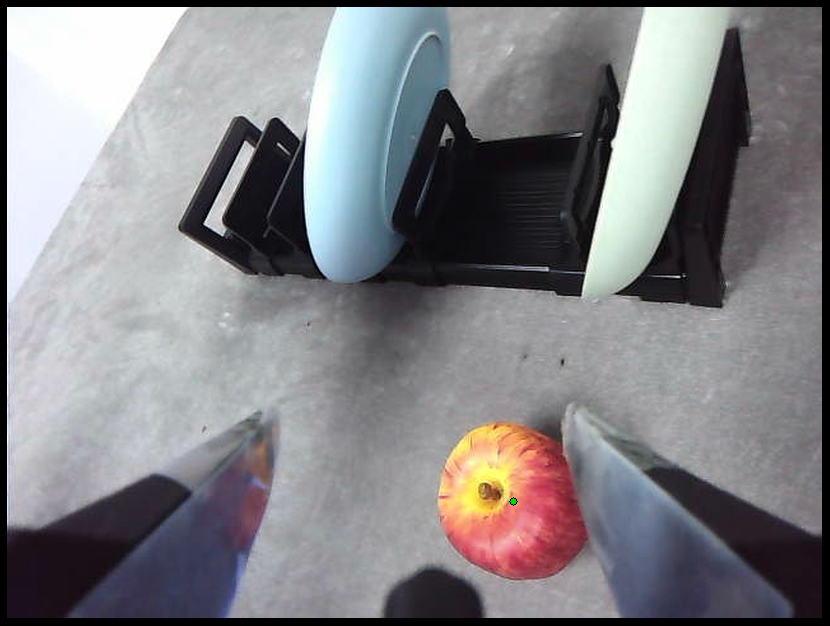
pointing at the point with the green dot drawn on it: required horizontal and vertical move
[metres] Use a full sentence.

Lining up the fingers on the point with the green dot drawn on it means moving them 0.039m to the right and 0.099m down.

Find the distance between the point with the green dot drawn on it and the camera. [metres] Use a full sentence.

The depth of the point with the green dot drawn on it is 0.255m.

